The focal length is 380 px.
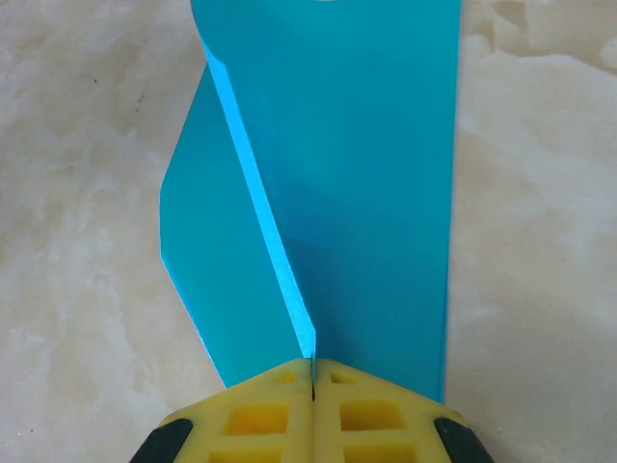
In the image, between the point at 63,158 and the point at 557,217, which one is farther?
the point at 63,158

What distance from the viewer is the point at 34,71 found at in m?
0.201

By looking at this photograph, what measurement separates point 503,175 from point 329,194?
49 mm

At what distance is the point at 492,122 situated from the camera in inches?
4.25

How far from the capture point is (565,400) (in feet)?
0.263

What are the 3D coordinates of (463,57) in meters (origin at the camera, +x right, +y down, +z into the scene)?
(0.049, -0.056, 0.119)

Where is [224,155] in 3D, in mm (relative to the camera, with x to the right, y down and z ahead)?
(-31, -29, 137)

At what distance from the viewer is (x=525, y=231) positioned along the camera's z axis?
0.095m

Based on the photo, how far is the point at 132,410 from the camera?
0.111 metres

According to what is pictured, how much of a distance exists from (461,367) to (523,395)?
0.53 inches

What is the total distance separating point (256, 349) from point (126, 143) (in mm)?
105

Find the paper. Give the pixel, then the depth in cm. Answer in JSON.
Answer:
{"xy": [337, 173], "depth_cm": 11.7}

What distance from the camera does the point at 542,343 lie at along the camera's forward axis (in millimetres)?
85

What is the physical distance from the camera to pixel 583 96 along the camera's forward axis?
4.03 inches

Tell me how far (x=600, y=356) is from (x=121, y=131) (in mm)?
177

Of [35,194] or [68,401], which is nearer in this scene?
[68,401]

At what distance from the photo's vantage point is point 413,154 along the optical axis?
111mm

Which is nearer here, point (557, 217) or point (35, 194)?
point (557, 217)
